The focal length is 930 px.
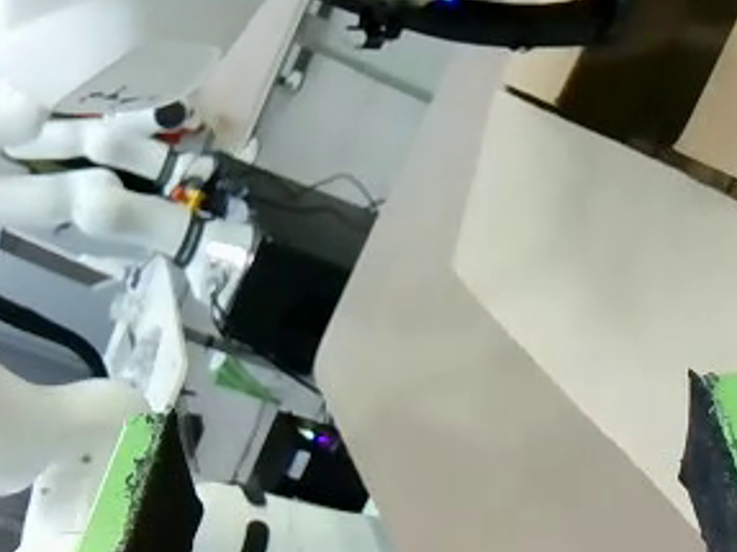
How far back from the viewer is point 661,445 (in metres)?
0.355

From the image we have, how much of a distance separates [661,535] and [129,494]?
1.339ft

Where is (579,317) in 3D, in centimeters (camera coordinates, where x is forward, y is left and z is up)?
(43.6, -9.9, -2.0)

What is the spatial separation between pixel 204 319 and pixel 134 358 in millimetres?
205

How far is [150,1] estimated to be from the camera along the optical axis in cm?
26.3

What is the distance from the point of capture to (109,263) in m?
2.233

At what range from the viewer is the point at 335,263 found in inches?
75.50

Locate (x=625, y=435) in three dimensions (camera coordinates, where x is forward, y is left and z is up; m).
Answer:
(0.379, -0.107, -0.068)

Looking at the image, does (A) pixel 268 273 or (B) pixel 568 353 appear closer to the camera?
(B) pixel 568 353

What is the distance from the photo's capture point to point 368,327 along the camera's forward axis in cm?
92.2

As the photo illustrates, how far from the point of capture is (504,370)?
26.28 inches

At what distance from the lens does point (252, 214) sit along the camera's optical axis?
6.461ft

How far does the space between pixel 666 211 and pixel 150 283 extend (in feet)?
6.826

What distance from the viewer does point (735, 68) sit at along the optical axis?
340mm

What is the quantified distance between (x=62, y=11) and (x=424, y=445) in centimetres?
54.0

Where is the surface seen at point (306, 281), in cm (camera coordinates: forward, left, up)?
(190.5, 12.6, -1.1)

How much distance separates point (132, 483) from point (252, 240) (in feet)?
5.763

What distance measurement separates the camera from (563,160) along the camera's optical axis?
481mm

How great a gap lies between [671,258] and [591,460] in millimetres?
202
